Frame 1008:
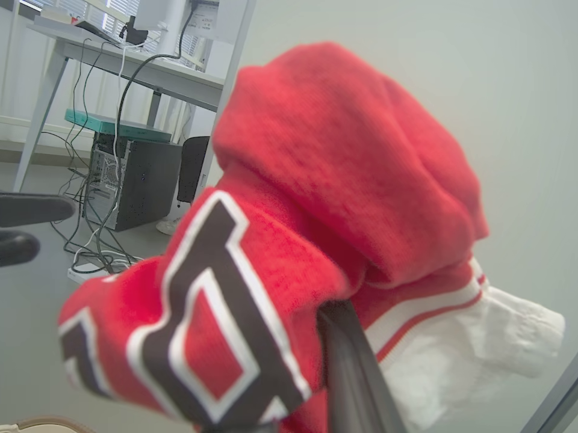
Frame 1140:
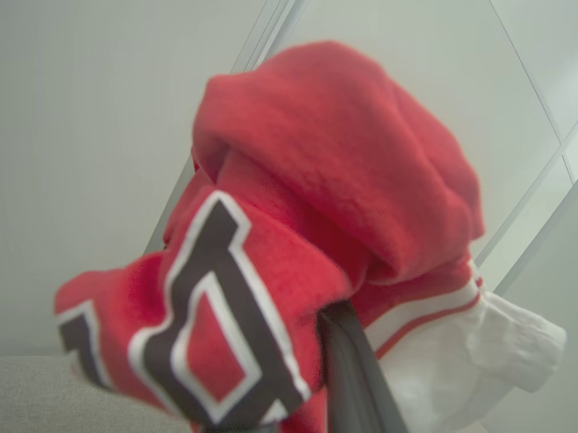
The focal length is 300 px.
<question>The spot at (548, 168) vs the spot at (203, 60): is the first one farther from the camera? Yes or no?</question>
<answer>Yes</answer>
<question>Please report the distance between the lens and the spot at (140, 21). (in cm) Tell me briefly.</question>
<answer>42.1 centimeters or so.</answer>
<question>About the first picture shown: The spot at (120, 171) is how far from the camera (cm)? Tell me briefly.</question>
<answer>Estimated at 128.0 centimeters.</answer>
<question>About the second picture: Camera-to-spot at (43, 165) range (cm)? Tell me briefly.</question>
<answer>Around 45.8 centimeters.</answer>
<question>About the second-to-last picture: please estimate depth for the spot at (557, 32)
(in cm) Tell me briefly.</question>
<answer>Approximately 50.1 centimeters.</answer>
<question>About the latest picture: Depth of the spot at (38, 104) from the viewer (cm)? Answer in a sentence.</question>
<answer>I'd say 41.9 centimeters.</answer>
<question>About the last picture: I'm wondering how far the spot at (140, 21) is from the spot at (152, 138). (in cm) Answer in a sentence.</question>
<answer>That's roughly 17.2 centimeters.</answer>
